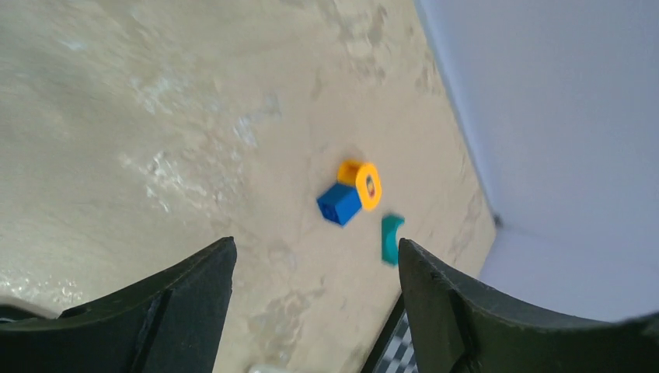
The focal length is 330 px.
which farther the point at (349, 200) vs the point at (482, 64): The point at (482, 64)
which farther the point at (170, 228) vs the point at (587, 184): The point at (587, 184)
real distance the point at (170, 228) to the point at (287, 129): 14.5 centimetres
estimated depth of the point at (287, 129): 34.2 centimetres
